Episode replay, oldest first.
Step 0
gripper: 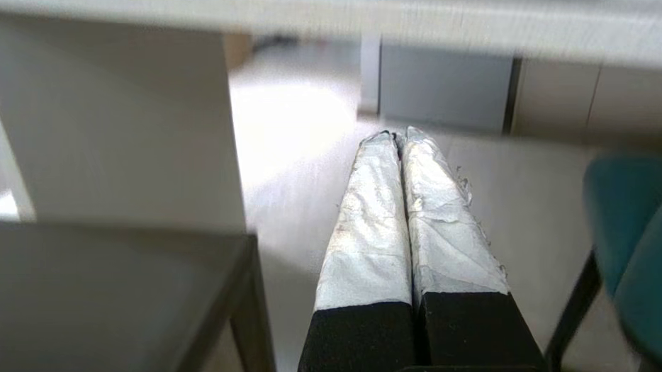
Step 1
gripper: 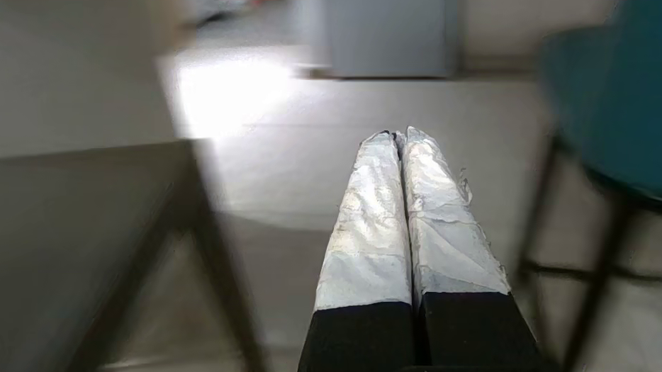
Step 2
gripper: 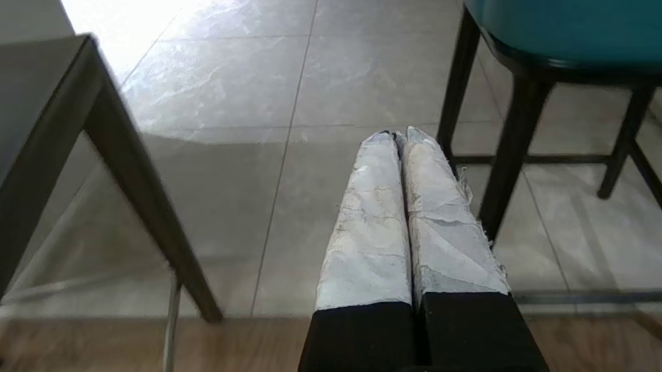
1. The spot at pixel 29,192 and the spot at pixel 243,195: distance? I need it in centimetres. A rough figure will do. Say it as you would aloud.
eighty centimetres
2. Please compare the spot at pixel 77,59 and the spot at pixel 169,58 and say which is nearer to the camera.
the spot at pixel 77,59
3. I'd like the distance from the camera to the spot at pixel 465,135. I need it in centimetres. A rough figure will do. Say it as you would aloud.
one hundred twenty-six centimetres
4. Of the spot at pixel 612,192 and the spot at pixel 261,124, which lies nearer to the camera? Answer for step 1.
the spot at pixel 612,192
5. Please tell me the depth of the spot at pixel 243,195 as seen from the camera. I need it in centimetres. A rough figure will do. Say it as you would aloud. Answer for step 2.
one hundred fifteen centimetres
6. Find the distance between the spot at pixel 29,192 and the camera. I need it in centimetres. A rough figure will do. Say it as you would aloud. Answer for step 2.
thirty-five centimetres
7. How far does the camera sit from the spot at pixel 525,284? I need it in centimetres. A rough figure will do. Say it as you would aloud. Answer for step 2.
ninety centimetres
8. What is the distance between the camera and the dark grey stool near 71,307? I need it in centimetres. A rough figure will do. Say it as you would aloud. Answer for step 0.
forty-nine centimetres
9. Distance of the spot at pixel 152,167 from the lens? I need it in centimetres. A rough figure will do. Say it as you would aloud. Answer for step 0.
one hundred seven centimetres
